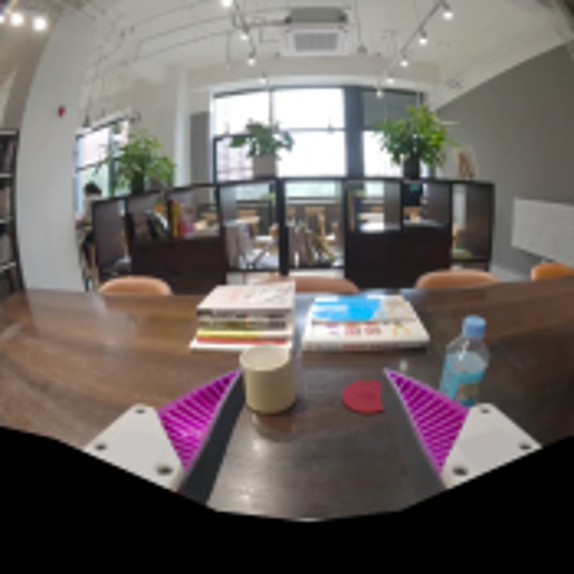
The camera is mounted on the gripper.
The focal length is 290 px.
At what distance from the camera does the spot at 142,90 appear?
The depth is 4.80 m.
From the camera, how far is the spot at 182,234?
Looks like 1.83 m.
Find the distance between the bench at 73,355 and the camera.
Around 0.57 m.
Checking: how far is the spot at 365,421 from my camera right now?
That's 0.40 m.
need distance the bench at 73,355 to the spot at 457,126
Best guess: 6.31 m.
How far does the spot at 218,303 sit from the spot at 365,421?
It comes to 0.46 m.
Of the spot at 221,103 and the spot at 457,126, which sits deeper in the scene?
Probably the spot at 221,103.
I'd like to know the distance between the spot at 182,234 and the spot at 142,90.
5.75 m or so.
